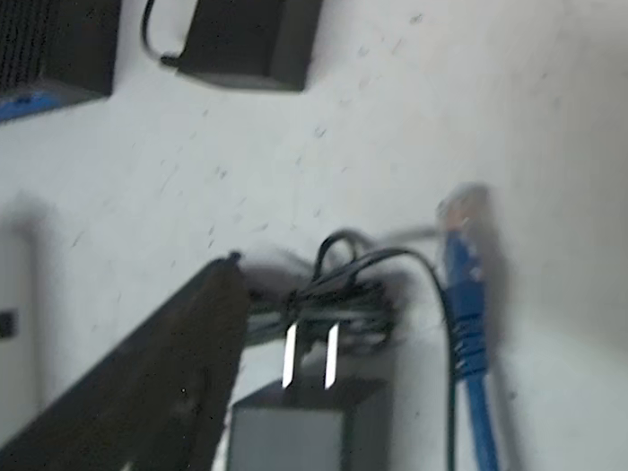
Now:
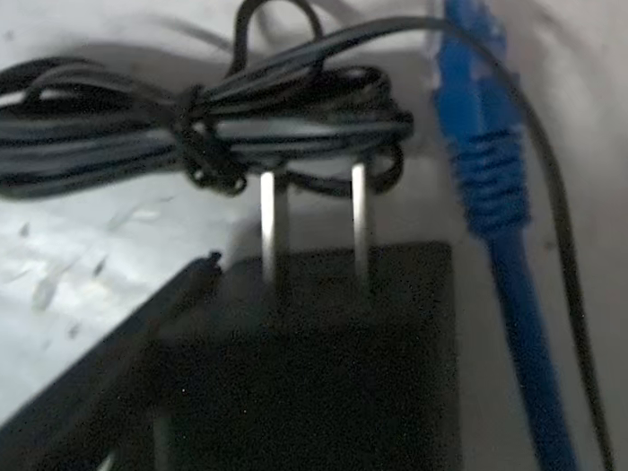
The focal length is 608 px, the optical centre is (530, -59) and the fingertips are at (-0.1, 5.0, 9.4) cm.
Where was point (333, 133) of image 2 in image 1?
[353, 317]
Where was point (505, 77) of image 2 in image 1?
[474, 283]
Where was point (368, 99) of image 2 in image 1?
[371, 298]
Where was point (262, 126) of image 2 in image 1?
[321, 312]
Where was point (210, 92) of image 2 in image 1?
[300, 292]
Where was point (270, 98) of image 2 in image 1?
[327, 297]
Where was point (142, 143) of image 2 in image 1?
[265, 320]
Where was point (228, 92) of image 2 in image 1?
[307, 293]
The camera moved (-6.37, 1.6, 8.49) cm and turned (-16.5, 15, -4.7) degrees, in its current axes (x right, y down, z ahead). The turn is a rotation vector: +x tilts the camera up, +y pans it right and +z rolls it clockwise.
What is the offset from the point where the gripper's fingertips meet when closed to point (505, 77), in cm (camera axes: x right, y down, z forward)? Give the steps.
Same point in image 1: (474, 283)
Lens distortion: small
Without the rotation = (474, 283) rotated by (16.5, -15, 4.7) degrees = (300, 81)
Parallax in x = 300 - 505 = -205 px
Pixels from centre = 300 - 530 = -230 px
Depth = (focal length × move right - pixels from centre × move ahead) / parallax = (608 × (-6.37) - (-230) × 8.49) / (-205) = (-3872.96 - (-1952.7)) / (-205) = -1920.26 / (-205) = 9.4 cm
Right of the camera = (x - centre x) × depth / focal length = (505 - 530) × 9.4 / 608 = -0.4 cm
Down from the camera = (y - centre y) × depth / focal length = (77 - (-59)) × 9.4 / 608 = 2.1 cm
From the fingertips = (right, down, depth) - fingertips = (-0.4, 2.1, 9.4) - (-0.1, 5.0, 9.4) = (-0.3, -2.9, 0.0) cm
Between the fingers? no
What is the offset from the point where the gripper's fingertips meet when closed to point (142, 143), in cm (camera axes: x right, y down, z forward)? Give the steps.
Same point in image 1: (265, 320)
Lens distortion: small, but non-square pixels can throw off triangulation
Depth by eye ≈ 9.2 cm
Right of the camera ≈ -5.9 cm
Down from the camera ≈ 2.9 cm
From the fingertips = (right, down, depth) - fingertips = (-5.9, 2.9, 9.2) - (-0.1, 5.0, 9.4) = (-5.8, -2.1, -0.2) cm
Between the fingers? no
